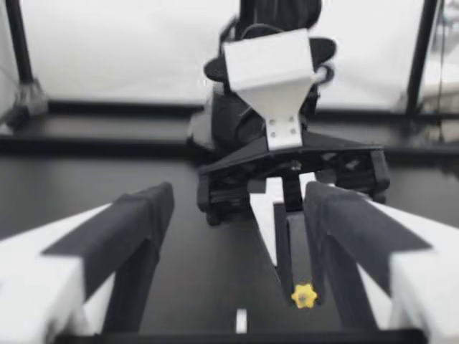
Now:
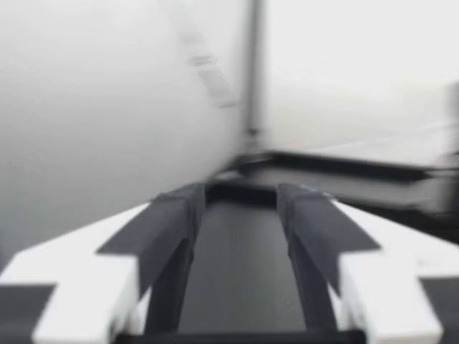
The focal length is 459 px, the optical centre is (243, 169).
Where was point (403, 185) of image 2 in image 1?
[182, 122]
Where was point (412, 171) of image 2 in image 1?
[190, 109]
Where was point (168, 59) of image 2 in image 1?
out of view
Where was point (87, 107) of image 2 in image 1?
out of view
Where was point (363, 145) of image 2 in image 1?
[149, 88]
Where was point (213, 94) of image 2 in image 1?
out of view
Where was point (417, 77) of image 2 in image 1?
[188, 22]
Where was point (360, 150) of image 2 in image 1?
[146, 93]
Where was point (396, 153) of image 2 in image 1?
[180, 93]
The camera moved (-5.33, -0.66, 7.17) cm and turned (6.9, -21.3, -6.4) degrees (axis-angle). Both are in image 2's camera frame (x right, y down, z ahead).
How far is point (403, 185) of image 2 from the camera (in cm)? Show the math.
Same point in image 1: (182, 122)
Lens distortion: small
Corrected for the turn = (182, 122) rotated by (-6.9, 21.3, 6.4) degrees = (357, 181)
Shift in x = 357 - 403 = -46 px
Pixels from centre = 357 - 243 = 114 px
Depth = (focal length * move right - pixels from centre * move ahead) / shift = (459 * (-5.33) - 114 * 7.17) / (-46) = (-2446.47 - 817.38) / (-46) = -3263.85 / (-46) = 71.0 cm
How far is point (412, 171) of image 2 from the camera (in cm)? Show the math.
Same point in image 1: (190, 109)
Lens distortion: small
Corrected for the turn = (190, 109) rotated by (-6.9, 21.3, 6.4) degrees = (367, 168)
Shift in x = 367 - 412 = -45 px
Pixels from centre = 367 - 243 = 124 px
Depth = (focal length * move right - pixels from centre * move ahead) / shift = (459 * (-5.33) - 124 * 7.17) / (-45) = (-2446.47 - 889.08) / (-45) = -3335.55 / (-45) = 74.1 cm
